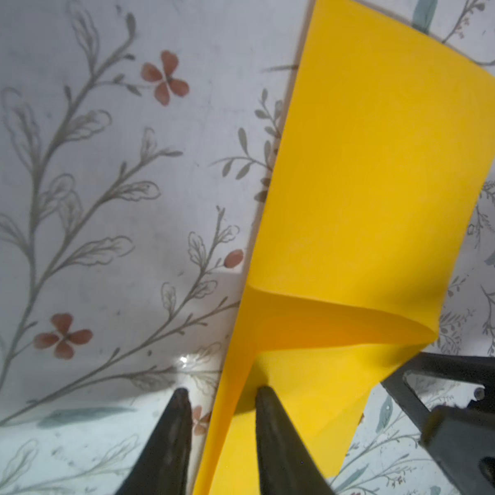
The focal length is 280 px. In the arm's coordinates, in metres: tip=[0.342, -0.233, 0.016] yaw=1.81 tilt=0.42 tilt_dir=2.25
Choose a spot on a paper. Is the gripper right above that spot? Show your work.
Paper: at (399, 114)
Spot straight below the gripper: (209, 374)
Error right in the image ≈ 0.078 m
Error up in the image ≈ 0.090 m
Image right, in the arm's axes = (cos(yaw), sin(yaw)) = (cos(1.81), sin(1.81)) = (-0.237, 0.972)
Image up, in the arm's axes = (-sin(yaw), cos(yaw)) = (-0.972, -0.237)
Move = error right × image right + error up × image up = 0.078 × (-0.237, 0.972) + 0.090 × (-0.972, -0.237) = (-0.106, 0.054) m
New position = tip + move = (0.342, -0.233) + (-0.106, 0.054) = (0.236, -0.179) m
Length of the move = √((-0.106)² + 0.054²) = 0.119 m
Lined up (within 0.02 m)? 0.119 ≥ 0.02, so no
